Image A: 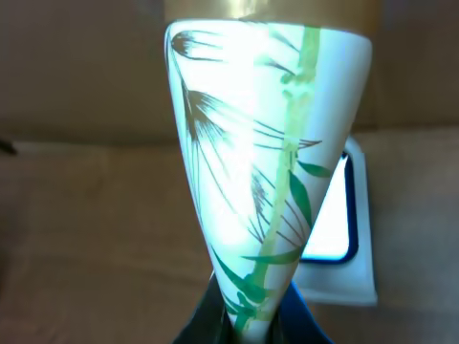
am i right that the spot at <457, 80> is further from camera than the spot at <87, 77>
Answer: no
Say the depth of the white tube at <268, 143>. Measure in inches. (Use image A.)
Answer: 2.3
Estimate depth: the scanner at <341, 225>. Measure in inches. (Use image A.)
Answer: 8.2
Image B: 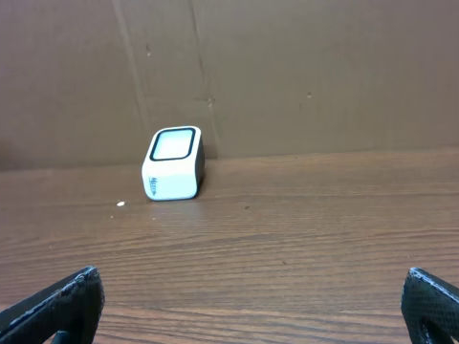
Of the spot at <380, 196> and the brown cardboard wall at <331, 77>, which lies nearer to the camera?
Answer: spot at <380, 196>
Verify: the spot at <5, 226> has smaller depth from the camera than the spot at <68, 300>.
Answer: no
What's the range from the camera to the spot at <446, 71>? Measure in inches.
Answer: 19.8
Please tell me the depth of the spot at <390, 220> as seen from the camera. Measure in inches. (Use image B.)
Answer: 15.3
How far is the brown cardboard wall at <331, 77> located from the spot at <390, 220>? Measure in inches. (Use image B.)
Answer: 11.2
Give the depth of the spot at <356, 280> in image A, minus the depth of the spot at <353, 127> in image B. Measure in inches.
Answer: -14.6
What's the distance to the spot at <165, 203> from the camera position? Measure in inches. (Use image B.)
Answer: 20.6
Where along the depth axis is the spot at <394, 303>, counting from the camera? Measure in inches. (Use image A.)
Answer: 9.3
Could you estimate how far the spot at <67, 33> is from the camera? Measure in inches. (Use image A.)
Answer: 10.8
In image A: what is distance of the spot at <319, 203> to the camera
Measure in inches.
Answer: 2.7
